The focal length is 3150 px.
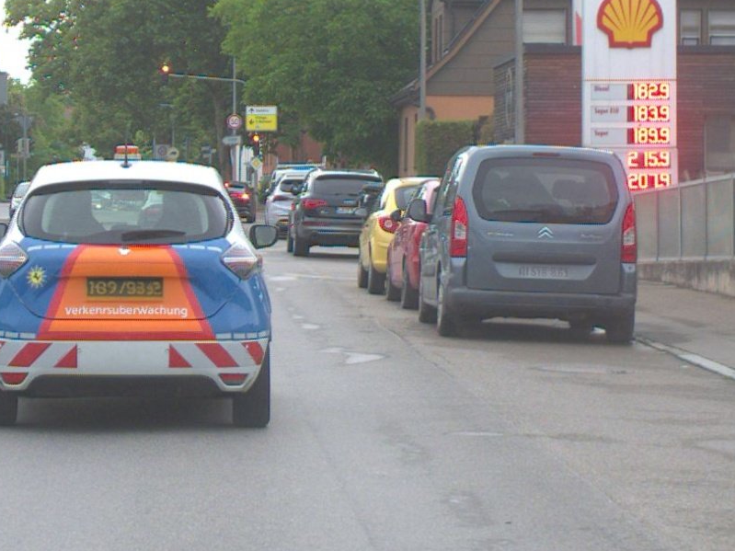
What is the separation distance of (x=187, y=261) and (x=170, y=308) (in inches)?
12.7

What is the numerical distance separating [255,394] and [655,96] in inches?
1608

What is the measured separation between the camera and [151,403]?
1747 cm

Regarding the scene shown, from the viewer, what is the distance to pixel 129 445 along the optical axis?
17.4 metres

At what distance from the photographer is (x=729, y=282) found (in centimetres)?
3893

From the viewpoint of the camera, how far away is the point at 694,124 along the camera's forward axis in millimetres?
57717

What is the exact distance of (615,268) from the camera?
2838 centimetres

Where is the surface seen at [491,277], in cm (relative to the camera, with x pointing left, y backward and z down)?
(-111, -2827, 1)

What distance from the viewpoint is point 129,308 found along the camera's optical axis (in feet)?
56.9

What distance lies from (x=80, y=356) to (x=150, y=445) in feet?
2.05

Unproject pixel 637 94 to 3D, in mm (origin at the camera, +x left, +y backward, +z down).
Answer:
(-4890, -57700, -3285)

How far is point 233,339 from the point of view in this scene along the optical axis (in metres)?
17.4

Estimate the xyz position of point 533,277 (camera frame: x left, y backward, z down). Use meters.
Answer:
(-1.48, -28.27, 0.02)

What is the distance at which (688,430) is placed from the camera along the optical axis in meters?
19.2

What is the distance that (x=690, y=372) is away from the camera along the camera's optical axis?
81.9ft
